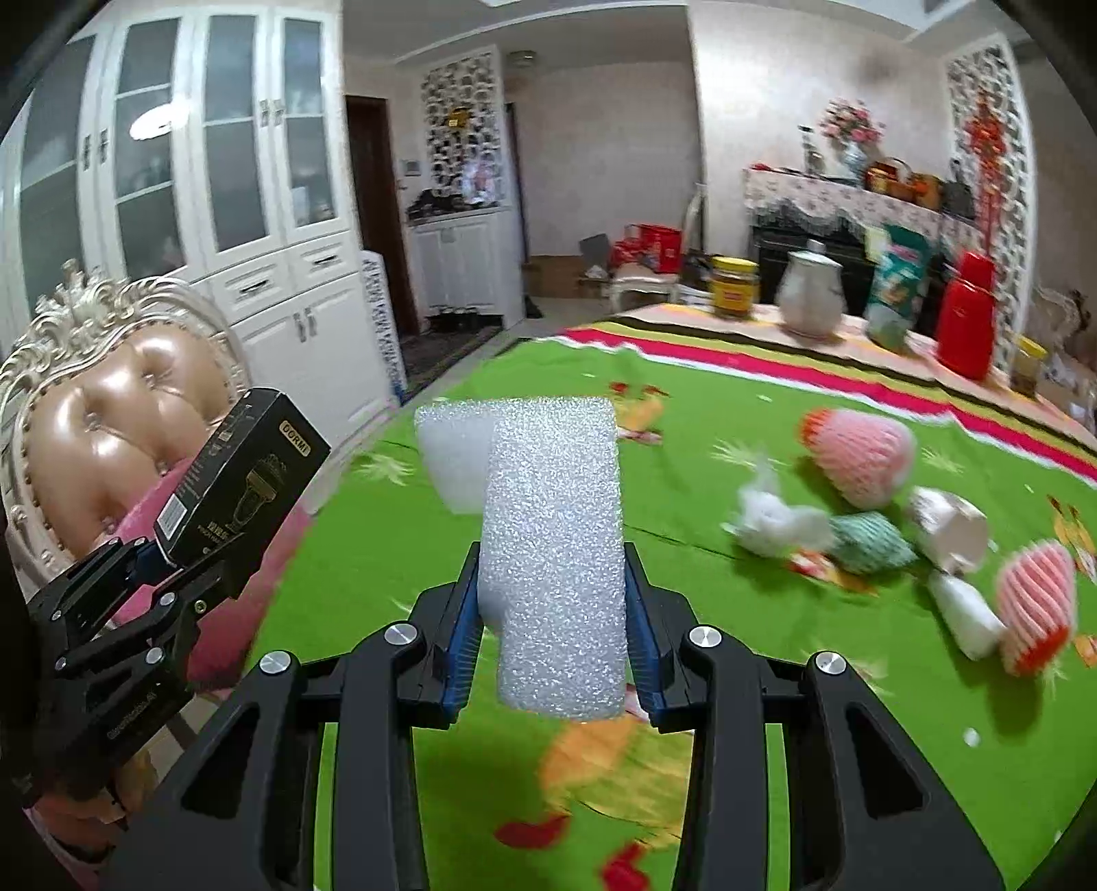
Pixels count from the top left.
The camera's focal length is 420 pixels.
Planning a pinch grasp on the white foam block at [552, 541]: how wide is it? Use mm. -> 32
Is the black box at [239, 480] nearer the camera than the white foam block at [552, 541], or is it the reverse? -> white foam block
